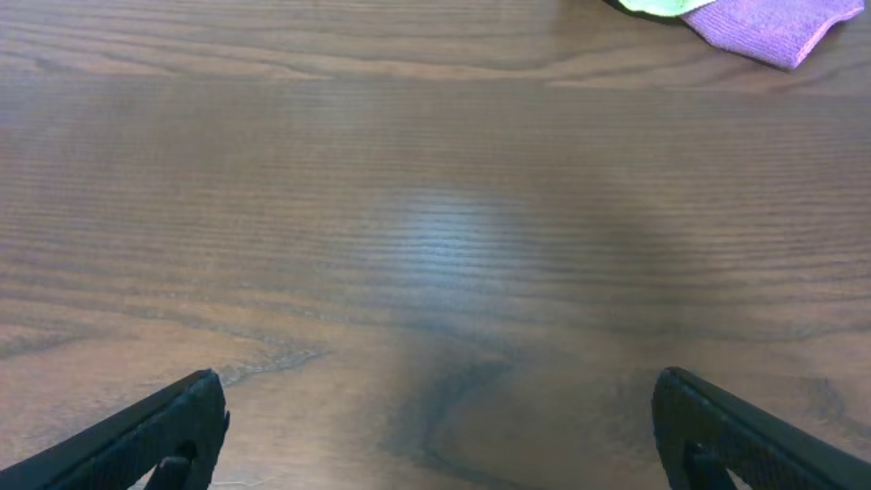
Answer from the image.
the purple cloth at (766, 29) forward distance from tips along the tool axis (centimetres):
23
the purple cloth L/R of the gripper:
right
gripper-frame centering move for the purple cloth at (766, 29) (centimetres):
21 to the right, then 8 up
